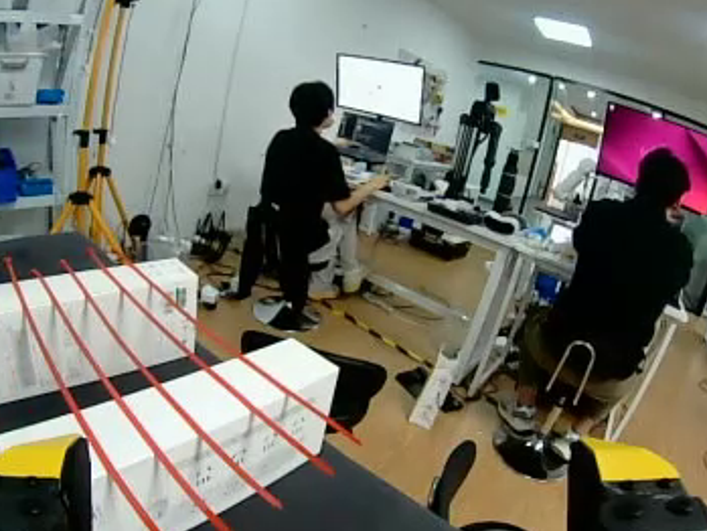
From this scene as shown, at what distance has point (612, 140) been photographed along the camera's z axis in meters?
1.651

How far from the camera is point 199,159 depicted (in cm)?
277.4

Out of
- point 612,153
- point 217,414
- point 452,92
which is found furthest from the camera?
point 452,92

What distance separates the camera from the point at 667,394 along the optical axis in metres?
2.197

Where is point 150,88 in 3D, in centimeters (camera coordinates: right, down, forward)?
(-123.8, -109.7, 225.7)

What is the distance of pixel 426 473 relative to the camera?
4.640ft

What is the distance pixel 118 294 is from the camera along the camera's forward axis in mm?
398

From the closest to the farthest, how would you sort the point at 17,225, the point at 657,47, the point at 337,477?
the point at 337,477 → the point at 17,225 → the point at 657,47

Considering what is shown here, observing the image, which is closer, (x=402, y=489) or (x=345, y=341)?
(x=402, y=489)

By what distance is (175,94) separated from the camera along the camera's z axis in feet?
7.924

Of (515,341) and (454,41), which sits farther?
(454,41)

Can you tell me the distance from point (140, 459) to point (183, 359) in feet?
0.941

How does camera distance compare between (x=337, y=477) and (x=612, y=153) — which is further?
(x=612, y=153)

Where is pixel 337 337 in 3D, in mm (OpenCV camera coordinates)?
(-82, 372, 2187)

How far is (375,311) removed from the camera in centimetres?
256.4

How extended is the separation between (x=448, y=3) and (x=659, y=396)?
432.4cm

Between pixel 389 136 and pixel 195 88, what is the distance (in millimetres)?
1323

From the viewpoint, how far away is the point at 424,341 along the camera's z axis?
2.335m

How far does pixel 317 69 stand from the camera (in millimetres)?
3340

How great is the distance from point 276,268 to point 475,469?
49.56 inches

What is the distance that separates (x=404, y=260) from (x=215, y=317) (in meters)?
2.006

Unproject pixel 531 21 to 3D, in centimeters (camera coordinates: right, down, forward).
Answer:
(195.7, -260.9, 376.7)

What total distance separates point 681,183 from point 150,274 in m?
1.485
